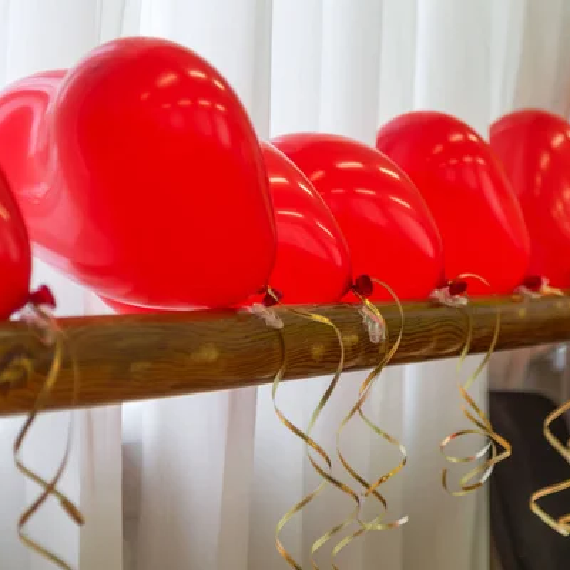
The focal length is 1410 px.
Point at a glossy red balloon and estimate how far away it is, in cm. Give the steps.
Position in the image: (140, 177)
Edge pixels: (32, 77), (262, 285)
Span in the image = sqrt((262 - 32)**2 + (285 - 77)**2) = 310 px
Physical span ~ 26.8 cm
Depth = focal length * physical span / span in the image = 1410 * 26.8 / 310 = 121.9 cm
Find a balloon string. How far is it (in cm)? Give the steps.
Position in the image: (375, 428)
Edge pixels: (335, 567), (384, 282)
Span in the image = sqrt((384 - 335)**2 + (567 - 282)**2) = 289 px
Physical span ~ 29.5 cm
Depth = focal length * physical span / span in the image = 1410 * 29.5 / 289 = 143.9 cm
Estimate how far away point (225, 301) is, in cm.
126.8
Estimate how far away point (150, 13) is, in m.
1.688
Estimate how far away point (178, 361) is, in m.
1.215
